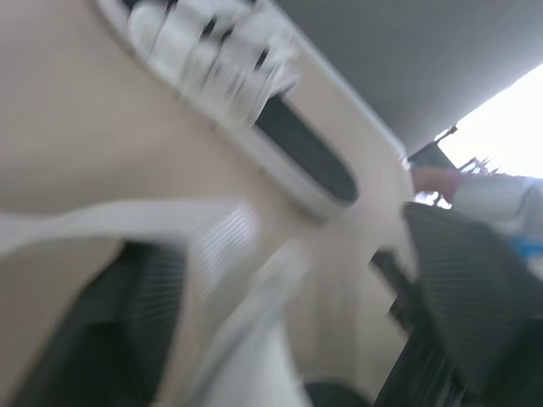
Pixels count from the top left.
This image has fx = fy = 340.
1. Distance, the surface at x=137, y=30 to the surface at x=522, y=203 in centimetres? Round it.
29 centimeters
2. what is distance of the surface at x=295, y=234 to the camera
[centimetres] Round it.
25 centimeters
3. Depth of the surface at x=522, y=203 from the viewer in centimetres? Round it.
22 centimeters
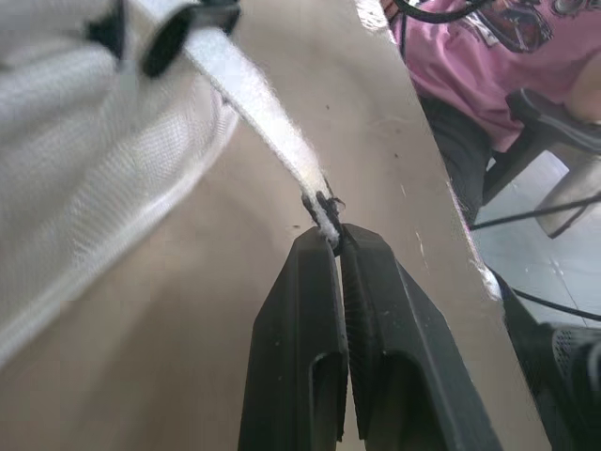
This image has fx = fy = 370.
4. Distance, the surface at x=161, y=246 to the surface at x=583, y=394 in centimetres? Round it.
26 centimeters
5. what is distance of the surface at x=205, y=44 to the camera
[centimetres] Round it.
7 centimeters
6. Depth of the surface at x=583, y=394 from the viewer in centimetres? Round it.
22 centimeters
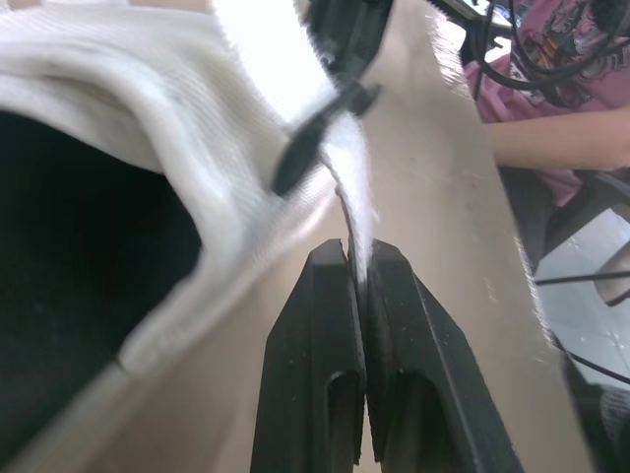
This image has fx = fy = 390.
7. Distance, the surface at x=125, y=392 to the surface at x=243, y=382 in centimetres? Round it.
3 centimeters
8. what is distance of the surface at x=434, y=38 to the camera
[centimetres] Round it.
38 centimeters
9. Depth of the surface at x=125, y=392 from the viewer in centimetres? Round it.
10 centimeters
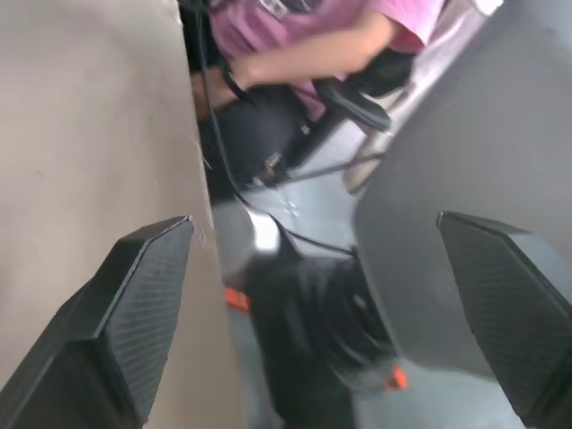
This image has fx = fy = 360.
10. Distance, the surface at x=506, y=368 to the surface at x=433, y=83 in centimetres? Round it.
22 centimeters
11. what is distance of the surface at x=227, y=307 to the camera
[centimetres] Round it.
18 centimeters
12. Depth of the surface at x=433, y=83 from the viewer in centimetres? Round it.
24 centimeters
